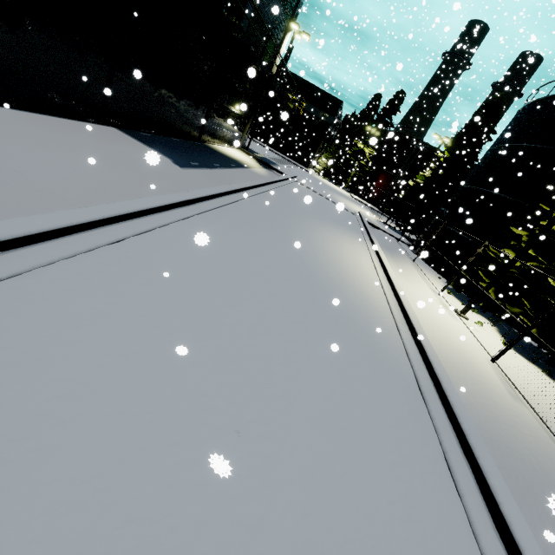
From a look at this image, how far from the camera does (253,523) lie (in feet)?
8.19

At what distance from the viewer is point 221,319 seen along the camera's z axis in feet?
15.0

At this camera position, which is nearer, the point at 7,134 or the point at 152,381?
the point at 152,381

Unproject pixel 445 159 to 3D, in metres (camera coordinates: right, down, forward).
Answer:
(16.41, -11.58, 27.14)

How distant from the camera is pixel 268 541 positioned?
2432 millimetres

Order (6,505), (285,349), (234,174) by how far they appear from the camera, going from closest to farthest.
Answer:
1. (6,505)
2. (285,349)
3. (234,174)

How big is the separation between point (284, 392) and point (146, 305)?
2349mm

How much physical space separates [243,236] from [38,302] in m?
5.43

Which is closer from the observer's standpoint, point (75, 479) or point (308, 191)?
point (75, 479)

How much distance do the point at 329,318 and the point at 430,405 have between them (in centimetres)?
254

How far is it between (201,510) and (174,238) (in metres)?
4.93

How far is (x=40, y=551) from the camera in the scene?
5.95 ft

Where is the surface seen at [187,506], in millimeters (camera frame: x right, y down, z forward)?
(-766, 1951, 2369)

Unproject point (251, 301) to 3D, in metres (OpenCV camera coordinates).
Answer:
(-0.50, 0.47, 5.46)

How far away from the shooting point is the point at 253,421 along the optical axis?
330 cm

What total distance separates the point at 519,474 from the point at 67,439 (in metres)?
7.31

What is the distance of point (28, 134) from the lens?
6664 millimetres

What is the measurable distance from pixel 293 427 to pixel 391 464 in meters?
1.52

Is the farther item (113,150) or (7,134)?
(113,150)

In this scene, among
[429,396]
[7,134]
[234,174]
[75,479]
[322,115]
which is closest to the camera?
[75,479]

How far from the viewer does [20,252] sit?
143 inches

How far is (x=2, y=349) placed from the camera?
2.69 meters

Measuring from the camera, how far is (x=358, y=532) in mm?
2832
